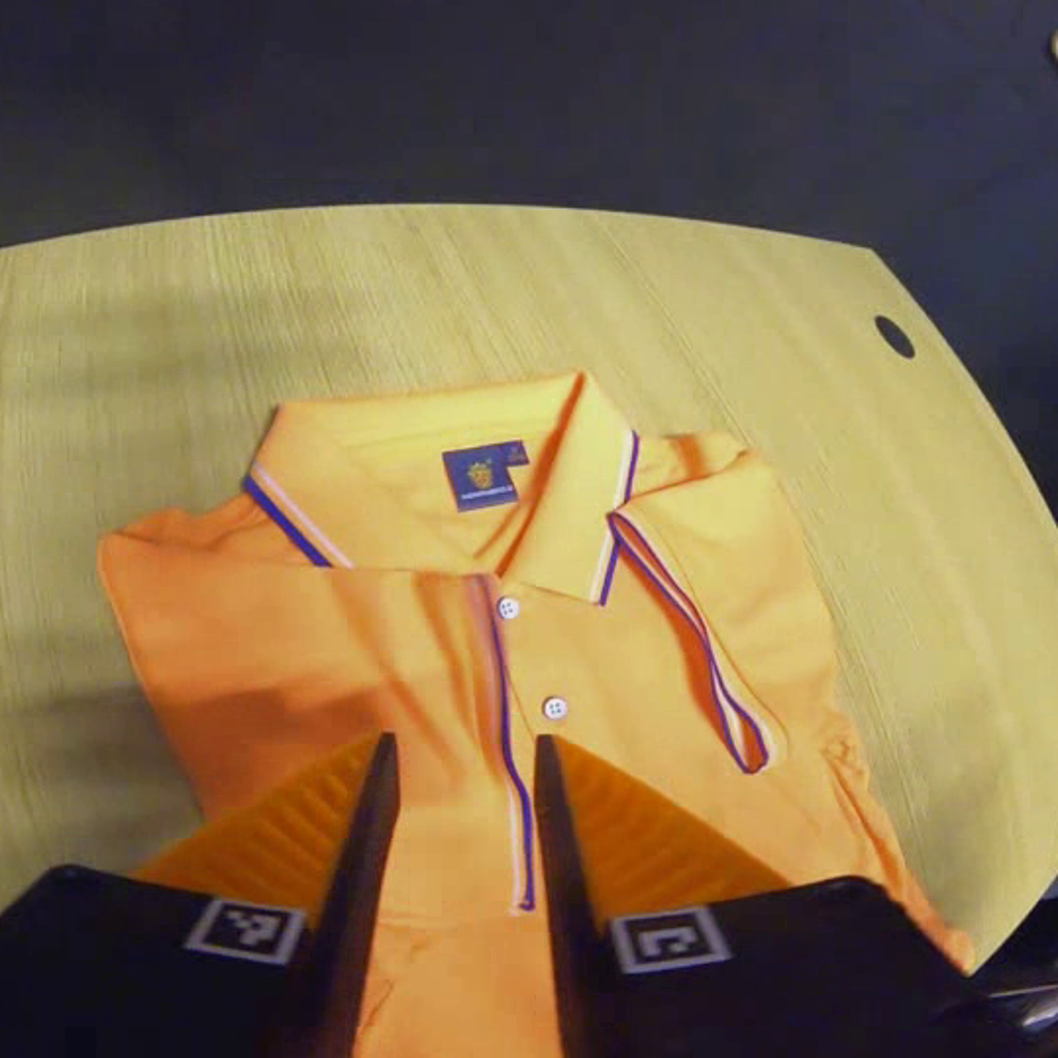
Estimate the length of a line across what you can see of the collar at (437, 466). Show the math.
Actual size ≈ 16.2 cm
Edge pixels: (261, 442), (628, 492)
Size in pixels = sqrt((628 - 261)^2 + (492 - 442)^2) = 370 px
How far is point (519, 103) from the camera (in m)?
0.29
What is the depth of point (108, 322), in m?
0.26
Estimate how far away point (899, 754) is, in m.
0.27
